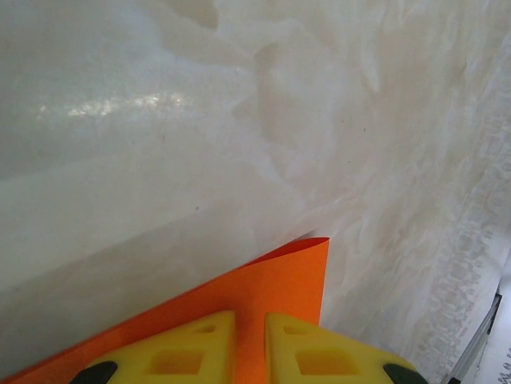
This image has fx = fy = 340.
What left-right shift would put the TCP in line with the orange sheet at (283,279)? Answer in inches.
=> 0.4 in to the right
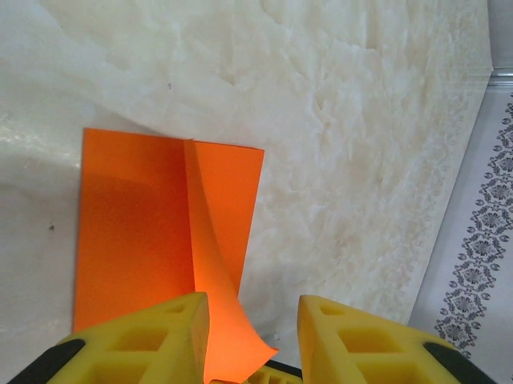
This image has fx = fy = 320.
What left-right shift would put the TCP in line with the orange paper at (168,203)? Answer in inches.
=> 1.6 in to the left
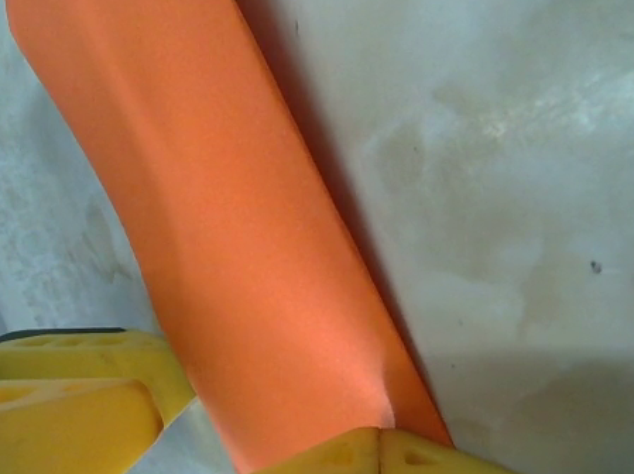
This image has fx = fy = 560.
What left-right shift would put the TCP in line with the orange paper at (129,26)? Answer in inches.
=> 1.8 in to the left
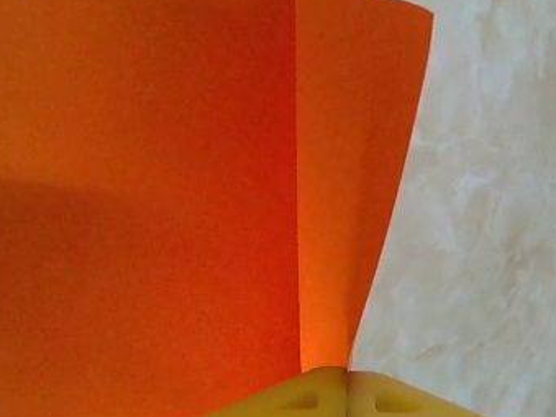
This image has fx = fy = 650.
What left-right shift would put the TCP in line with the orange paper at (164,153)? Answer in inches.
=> 1.4 in to the left
